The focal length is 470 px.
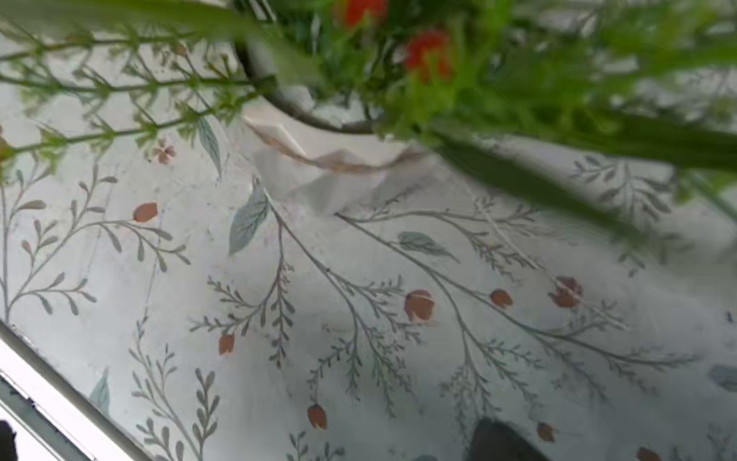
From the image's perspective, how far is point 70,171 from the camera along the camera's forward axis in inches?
7.23

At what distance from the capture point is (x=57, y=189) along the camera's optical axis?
182 millimetres

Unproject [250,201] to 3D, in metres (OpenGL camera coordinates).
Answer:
(-0.052, 0.012, -0.197)

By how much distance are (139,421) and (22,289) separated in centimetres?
7.3

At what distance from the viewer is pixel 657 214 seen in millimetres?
228

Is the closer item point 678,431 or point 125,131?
point 125,131

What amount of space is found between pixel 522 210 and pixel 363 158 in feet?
0.357

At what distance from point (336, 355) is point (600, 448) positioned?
104 mm

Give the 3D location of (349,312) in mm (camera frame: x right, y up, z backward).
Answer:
(-10, -31, -201)

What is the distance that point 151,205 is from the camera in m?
0.189

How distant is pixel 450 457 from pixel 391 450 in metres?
0.023

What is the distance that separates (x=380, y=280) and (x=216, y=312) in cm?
7.0

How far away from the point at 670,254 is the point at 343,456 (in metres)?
0.153

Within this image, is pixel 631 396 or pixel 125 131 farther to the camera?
pixel 631 396

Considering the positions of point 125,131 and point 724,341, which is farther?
point 724,341

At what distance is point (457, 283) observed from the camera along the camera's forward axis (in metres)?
0.210

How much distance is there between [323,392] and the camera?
0.641 feet

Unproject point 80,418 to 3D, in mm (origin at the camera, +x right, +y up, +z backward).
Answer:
(-117, -72, -175)

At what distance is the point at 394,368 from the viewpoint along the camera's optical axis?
0.202 meters

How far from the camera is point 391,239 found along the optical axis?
0.207 meters

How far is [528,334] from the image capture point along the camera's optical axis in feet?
0.699
